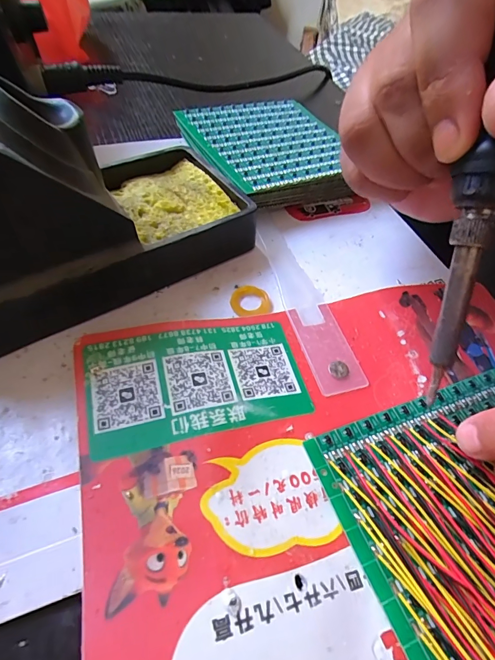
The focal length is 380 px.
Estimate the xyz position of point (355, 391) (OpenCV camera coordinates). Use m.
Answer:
(0.044, 0.025, 0.153)

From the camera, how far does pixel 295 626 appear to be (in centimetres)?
10.2

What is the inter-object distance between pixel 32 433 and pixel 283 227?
0.521ft

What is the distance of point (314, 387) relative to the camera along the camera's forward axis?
0.499 ft

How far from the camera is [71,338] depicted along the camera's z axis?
158 mm

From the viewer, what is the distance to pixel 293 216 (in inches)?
8.84

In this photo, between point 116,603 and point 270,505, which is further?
point 270,505

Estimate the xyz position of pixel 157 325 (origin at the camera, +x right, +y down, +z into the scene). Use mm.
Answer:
(-36, -2, 154)

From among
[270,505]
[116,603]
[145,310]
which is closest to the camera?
[116,603]

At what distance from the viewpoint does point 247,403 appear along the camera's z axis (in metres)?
0.14

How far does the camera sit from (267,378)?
0.495ft

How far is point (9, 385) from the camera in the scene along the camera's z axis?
14.2 cm

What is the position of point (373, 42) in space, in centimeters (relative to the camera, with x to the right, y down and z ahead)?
(34.8, -79.3, 104.7)

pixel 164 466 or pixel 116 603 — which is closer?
pixel 116 603

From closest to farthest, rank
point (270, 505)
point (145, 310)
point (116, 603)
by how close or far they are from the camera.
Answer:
1. point (116, 603)
2. point (270, 505)
3. point (145, 310)

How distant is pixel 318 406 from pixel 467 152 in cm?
9.8

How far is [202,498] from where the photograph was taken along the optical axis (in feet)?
0.39

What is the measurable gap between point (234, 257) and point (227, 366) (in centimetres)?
7.1

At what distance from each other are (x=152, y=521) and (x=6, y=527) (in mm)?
43

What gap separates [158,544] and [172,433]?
33 millimetres

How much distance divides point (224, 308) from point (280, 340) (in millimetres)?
30

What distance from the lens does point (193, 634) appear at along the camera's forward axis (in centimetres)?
9.8

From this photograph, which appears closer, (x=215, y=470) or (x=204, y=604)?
(x=204, y=604)
